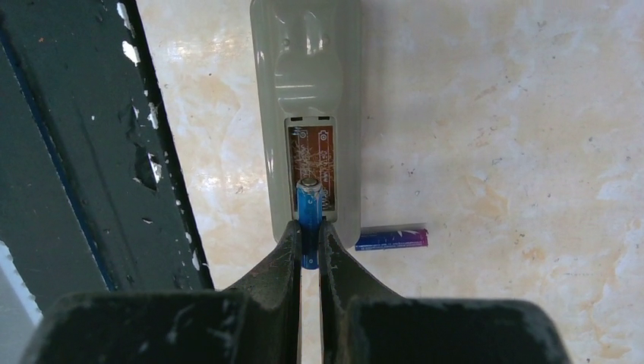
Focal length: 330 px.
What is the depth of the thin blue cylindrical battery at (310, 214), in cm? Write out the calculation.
Real size ≈ 3.9 cm
Endpoints: (310, 177), (310, 269)
Apparent size = 269 - 177 = 92 px
Distance = focal length × real size / apparent size = 330 × 3.9 / 92 = 14.0 cm
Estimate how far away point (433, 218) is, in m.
0.196
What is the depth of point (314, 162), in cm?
16.6
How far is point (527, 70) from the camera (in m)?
0.162
